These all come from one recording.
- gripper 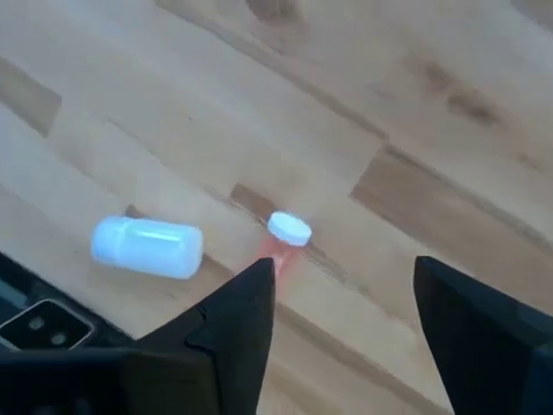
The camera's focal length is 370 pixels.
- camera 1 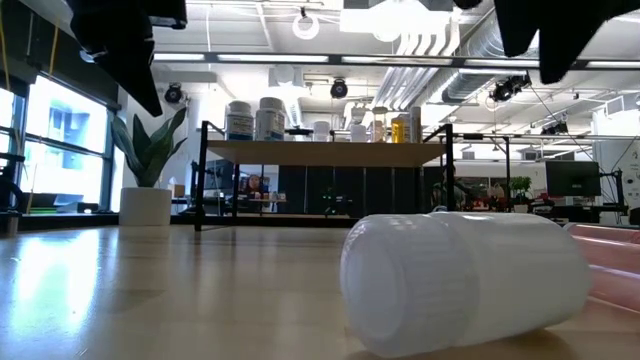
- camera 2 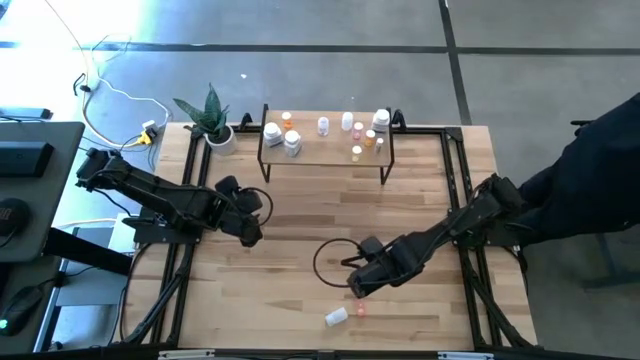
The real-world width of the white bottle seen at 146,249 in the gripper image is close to 34 millimetres.
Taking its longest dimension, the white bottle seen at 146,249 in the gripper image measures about 67 millimetres.
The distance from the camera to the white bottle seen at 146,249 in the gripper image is 226 millimetres.
